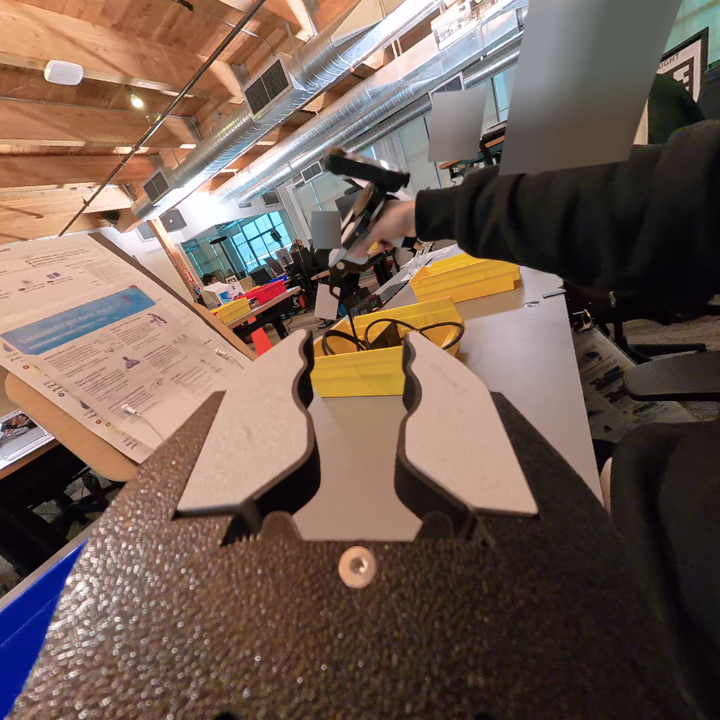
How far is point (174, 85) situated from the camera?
3299mm

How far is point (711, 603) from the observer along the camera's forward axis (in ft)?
0.58

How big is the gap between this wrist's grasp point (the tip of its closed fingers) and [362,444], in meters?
0.35

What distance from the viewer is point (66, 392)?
438mm

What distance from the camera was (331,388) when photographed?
63.4 cm

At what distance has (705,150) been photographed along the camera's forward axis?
0.861 ft

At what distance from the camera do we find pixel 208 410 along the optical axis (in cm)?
8.4

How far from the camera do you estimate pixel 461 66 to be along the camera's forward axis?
4.99 meters

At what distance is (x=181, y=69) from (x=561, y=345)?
490.2 cm

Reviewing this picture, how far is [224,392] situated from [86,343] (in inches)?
22.20

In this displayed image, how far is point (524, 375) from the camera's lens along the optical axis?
0.47m

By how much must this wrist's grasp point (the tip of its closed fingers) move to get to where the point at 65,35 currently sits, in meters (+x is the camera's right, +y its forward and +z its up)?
(-2.489, 2.407, 2.732)

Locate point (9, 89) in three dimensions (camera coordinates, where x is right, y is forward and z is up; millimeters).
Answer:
(-3498, 3019, 2704)

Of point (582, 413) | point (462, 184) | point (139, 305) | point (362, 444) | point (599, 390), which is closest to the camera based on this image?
point (582, 413)

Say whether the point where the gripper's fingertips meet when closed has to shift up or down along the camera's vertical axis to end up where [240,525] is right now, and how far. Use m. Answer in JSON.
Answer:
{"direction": "down", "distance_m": 0.044}

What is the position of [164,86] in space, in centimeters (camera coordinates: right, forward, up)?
(-210.3, 324.9, 293.8)

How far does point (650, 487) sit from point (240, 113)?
16.479 feet

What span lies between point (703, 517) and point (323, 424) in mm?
466

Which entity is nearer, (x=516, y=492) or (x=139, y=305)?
(x=516, y=492)

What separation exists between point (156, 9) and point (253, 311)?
320.2 centimetres

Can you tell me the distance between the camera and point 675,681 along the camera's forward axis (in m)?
0.17

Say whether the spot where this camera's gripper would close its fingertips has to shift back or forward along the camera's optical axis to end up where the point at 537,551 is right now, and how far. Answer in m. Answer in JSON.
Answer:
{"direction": "back", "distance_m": 0.088}

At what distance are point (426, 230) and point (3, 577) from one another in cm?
284.4

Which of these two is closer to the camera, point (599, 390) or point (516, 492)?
point (516, 492)

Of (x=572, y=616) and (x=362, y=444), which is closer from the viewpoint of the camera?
(x=572, y=616)

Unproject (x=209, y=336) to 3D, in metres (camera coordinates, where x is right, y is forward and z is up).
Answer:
(-0.316, 0.635, 0.050)

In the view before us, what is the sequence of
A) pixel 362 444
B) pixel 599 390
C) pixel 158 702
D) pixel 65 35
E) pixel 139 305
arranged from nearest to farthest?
1. pixel 158 702
2. pixel 362 444
3. pixel 139 305
4. pixel 599 390
5. pixel 65 35
